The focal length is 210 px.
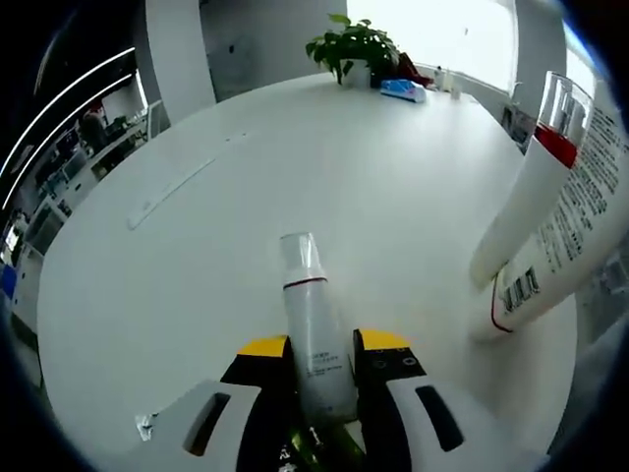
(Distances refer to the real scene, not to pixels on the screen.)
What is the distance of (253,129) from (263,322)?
389mm

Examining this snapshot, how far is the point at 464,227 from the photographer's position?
174 mm

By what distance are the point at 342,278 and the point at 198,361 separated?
12.6cm

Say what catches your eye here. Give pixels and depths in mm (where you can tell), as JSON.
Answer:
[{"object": "red collar", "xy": [556, 146]}, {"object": "slim white bottle", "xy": [312, 329], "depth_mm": 97}, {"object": "white table", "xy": [246, 198], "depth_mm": 222}, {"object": "potted plant", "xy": [355, 47]}, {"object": "white tube", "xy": [579, 231]}]

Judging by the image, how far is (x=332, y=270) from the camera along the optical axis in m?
0.156

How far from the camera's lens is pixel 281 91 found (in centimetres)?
68.2

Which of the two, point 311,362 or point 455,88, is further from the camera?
point 455,88

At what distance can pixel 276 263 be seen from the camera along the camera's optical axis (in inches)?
6.46

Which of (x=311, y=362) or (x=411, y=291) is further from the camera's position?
(x=411, y=291)

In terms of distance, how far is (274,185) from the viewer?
0.766 ft

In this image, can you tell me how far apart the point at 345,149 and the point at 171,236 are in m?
0.256

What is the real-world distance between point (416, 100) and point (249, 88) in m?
2.769

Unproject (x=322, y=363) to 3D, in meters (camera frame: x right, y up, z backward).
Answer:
(0.002, -0.060, -0.085)

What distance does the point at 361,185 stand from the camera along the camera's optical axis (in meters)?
0.223

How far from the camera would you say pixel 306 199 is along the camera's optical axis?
21.3 cm

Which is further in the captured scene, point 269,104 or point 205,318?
point 269,104

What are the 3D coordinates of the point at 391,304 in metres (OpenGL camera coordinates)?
(0.051, -0.048, -0.134)

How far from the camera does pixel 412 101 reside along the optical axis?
519 millimetres
